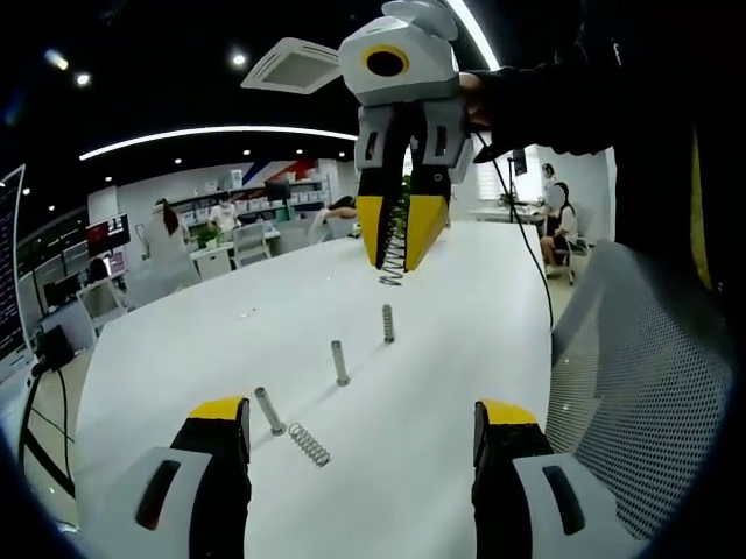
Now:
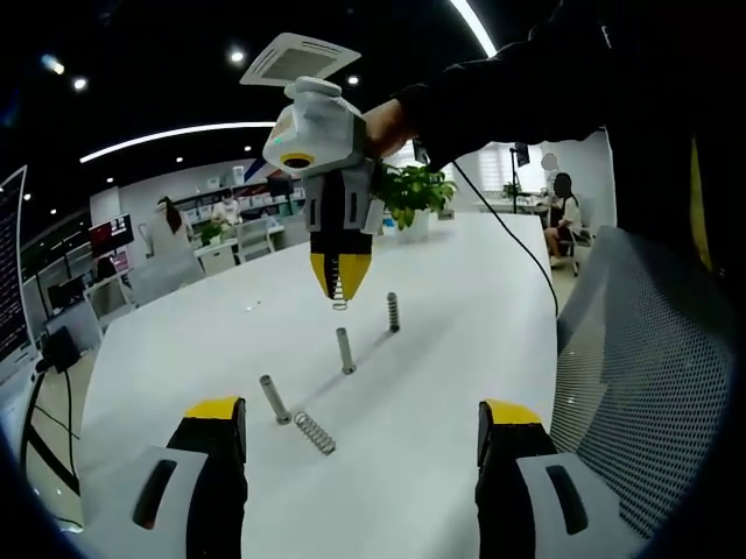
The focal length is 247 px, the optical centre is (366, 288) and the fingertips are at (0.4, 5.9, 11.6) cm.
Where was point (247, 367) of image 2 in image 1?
[242, 375]
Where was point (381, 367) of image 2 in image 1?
[376, 379]
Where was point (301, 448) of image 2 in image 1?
[296, 459]
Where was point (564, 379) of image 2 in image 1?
[559, 386]
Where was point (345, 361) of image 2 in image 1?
[340, 373]
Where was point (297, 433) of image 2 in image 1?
[292, 445]
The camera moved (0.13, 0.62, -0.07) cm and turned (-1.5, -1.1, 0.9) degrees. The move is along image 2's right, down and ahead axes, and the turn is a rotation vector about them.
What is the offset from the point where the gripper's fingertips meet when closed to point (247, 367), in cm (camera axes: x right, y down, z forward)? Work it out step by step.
In image 1: (242, 375)
Lens distortion: too large to triangulate
Depth ≈ 31.4 cm
Right of the camera ≈ -17.1 cm
Down from the camera ≈ 11.4 cm
From the fingertips = (right, down, depth) - fingertips = (-17.1, 11.4, 31.4) - (0.4, 5.9, 11.6) = (-17.5, 5.5, 19.8) cm
Would the fingertips close on that exact spot? no
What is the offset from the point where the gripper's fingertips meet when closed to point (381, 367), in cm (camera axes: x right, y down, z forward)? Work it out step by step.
In image 1: (376, 379)
Lens distortion: small
With the camera's turn undone = (376, 379) rotated by (1.5, 1.1, -0.9) degrees = (382, 372)
Disparity in y = 372 - 367 = 5 px, too small to triangulate
Depth ≈ 28.8 cm
Right of the camera ≈ 1.9 cm
Down from the camera ≈ 9.5 cm
From the fingertips = (right, down, depth) - fingertips = (1.9, 9.5, 28.8) - (0.4, 5.9, 11.6) = (1.5, 3.6, 17.2) cm
Would the fingertips close on that exact spot? no
